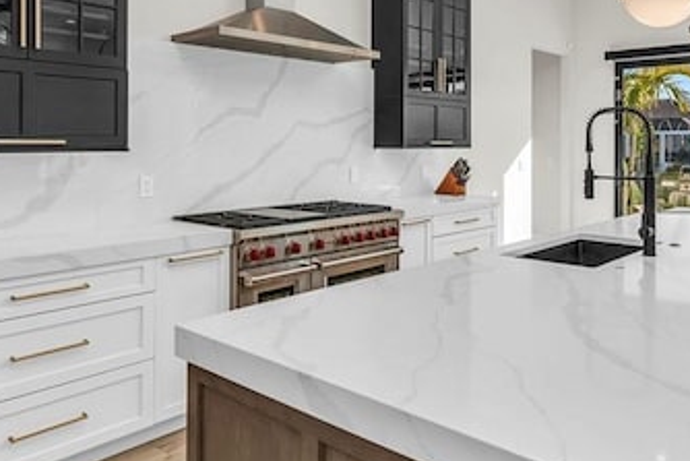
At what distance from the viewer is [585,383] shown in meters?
1.03

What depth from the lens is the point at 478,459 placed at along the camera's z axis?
871 mm

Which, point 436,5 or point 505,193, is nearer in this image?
point 436,5

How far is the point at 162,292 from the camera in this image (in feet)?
9.29

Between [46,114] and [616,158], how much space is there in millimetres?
5648

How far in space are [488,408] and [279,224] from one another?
2307mm

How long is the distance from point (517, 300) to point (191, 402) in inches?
30.5

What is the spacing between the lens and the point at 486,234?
176 inches

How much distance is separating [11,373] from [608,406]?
219 centimetres

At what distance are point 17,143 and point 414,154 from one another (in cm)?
277

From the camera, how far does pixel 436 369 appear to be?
1.13 metres

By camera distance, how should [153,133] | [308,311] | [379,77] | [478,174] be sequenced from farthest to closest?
[478,174] > [379,77] > [153,133] > [308,311]

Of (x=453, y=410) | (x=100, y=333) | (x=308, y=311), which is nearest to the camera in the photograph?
(x=453, y=410)

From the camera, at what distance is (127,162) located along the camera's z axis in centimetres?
325

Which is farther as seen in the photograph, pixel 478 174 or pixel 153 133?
pixel 478 174

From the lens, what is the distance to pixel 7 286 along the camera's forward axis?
245 centimetres

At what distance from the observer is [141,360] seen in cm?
283

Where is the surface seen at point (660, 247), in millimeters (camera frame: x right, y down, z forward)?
(1190, 68, 2273)

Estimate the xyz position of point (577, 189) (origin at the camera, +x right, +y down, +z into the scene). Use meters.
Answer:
(2.54, -0.44, 6.65)

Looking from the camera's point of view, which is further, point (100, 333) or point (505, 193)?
point (505, 193)

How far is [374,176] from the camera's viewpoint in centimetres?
446

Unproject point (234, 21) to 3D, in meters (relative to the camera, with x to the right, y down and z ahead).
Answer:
(-0.53, -1.03, 3.15)

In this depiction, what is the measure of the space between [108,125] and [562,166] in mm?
5088
